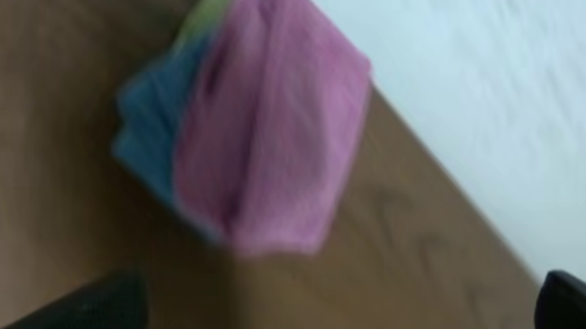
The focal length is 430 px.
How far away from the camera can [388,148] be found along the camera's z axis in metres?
0.44

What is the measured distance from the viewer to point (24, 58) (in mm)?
243

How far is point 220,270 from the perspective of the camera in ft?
0.99

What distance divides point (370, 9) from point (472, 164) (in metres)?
0.24

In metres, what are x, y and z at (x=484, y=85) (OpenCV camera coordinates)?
(0.199, -0.082, 0.421)

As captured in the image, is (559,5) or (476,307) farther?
(476,307)

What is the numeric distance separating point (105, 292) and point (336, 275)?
30.2 centimetres

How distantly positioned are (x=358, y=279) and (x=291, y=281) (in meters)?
0.08

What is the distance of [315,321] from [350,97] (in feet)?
0.61

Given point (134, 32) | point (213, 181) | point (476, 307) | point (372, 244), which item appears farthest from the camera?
point (476, 307)

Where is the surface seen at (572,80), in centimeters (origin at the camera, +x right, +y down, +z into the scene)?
(26.8, -8.0, 37.8)

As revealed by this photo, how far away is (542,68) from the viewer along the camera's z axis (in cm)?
38.0

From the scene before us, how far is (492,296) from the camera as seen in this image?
0.54 m

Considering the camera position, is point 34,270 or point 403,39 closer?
point 34,270

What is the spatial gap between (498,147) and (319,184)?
31.2cm

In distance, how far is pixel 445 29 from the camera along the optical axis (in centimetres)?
38.9

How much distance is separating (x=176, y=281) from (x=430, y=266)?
0.948 ft

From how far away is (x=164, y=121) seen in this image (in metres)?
0.23

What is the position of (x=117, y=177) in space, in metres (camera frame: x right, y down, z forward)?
(-0.104, 0.007, 0.267)

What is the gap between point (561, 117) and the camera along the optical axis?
41.3cm

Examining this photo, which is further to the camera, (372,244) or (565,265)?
(565,265)

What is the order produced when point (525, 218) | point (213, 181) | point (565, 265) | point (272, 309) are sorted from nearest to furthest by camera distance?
point (213, 181)
point (272, 309)
point (525, 218)
point (565, 265)

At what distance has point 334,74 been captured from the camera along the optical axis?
266 mm
